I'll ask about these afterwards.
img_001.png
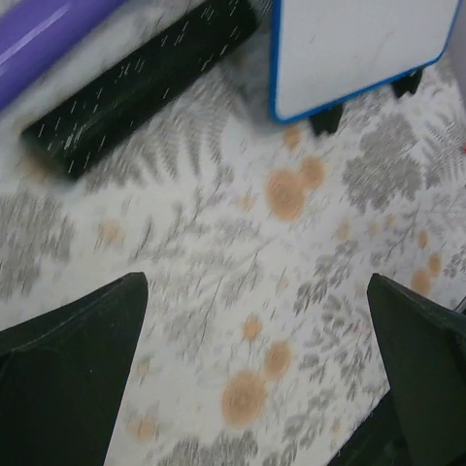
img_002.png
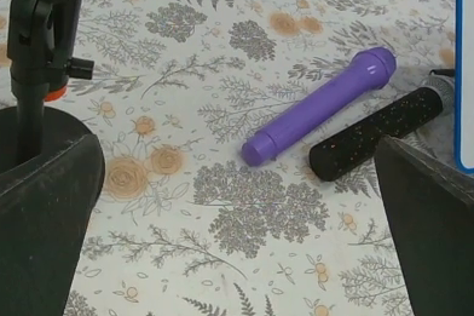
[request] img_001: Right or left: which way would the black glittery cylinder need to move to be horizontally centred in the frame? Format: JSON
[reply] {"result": "right"}
